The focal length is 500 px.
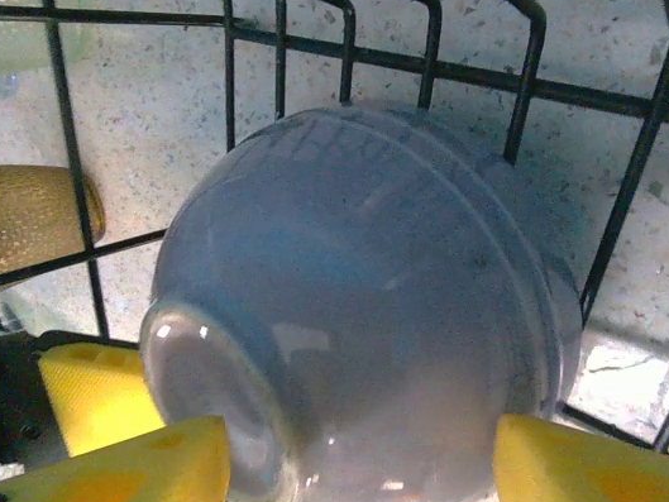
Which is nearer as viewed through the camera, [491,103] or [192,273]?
[192,273]

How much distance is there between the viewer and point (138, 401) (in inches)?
6.84

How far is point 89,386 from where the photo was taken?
173mm

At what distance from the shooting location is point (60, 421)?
176 millimetres

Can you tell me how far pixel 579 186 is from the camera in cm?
13.0

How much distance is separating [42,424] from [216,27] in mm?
162

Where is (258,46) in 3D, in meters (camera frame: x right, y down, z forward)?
(-0.029, -0.077, 0.188)

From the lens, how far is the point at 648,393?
0.135 metres

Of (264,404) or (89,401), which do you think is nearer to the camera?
(264,404)

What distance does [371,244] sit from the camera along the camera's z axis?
93mm

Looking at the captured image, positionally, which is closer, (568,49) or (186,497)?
(186,497)

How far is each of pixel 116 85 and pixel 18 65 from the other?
45mm

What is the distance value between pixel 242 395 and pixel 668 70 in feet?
0.380

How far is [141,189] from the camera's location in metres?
0.278

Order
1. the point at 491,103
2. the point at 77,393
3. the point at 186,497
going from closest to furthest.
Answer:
the point at 186,497
the point at 491,103
the point at 77,393

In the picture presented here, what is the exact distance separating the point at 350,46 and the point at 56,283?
0.360 m

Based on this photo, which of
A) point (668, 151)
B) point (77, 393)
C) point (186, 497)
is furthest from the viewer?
point (77, 393)

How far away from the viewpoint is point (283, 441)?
0.092m

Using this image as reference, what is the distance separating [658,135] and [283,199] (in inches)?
3.56

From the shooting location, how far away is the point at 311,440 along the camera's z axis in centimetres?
9.3

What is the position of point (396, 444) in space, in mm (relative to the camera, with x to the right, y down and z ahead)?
(12, 37, 93)

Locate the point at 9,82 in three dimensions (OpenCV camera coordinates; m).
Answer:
(-0.223, -0.116, 0.347)

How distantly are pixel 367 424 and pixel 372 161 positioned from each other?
0.052 m
